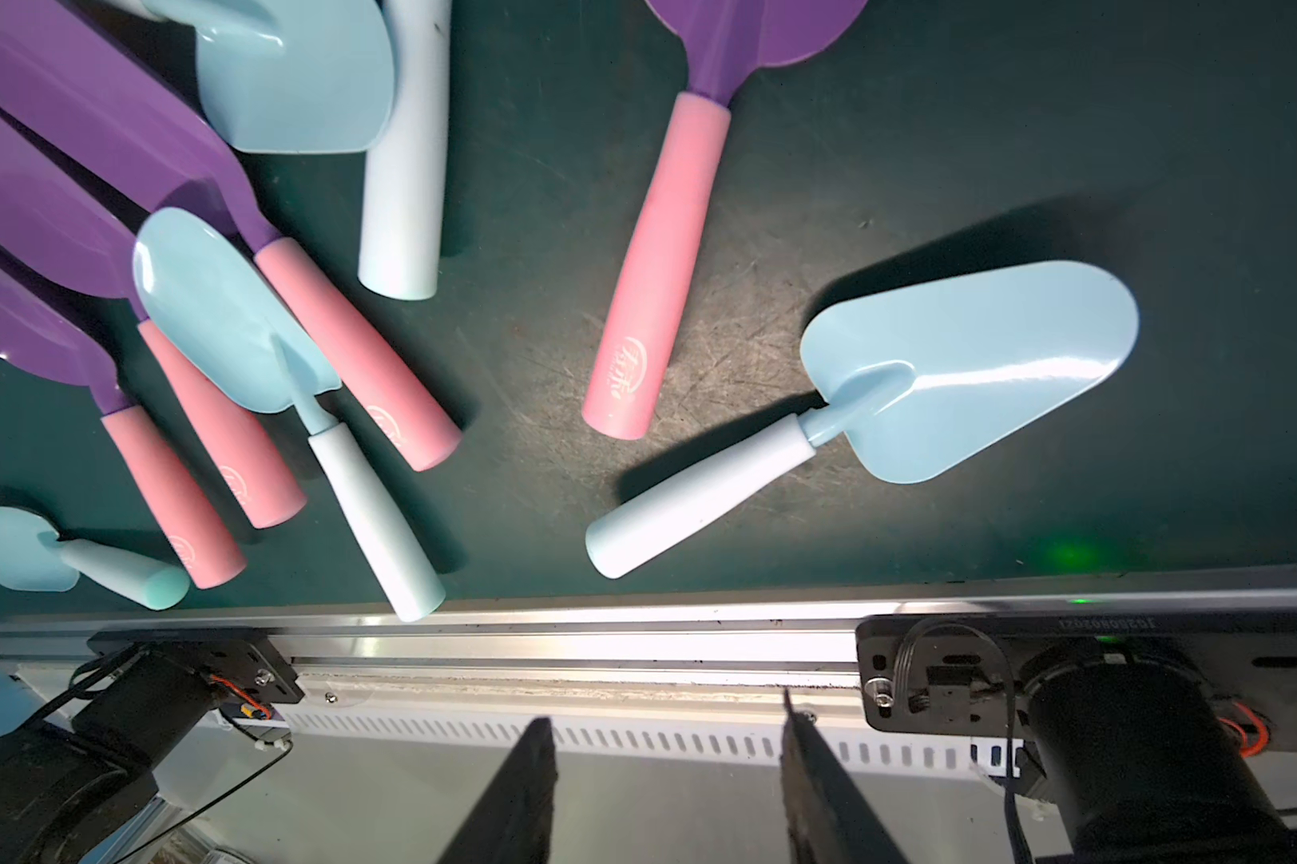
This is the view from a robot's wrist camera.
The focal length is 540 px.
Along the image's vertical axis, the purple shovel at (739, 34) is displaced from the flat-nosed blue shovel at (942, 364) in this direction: up.
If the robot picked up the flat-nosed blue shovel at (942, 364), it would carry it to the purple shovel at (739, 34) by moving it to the left in the frame.
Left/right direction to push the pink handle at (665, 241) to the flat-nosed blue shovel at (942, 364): right.
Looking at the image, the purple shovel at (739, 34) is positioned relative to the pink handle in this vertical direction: up.
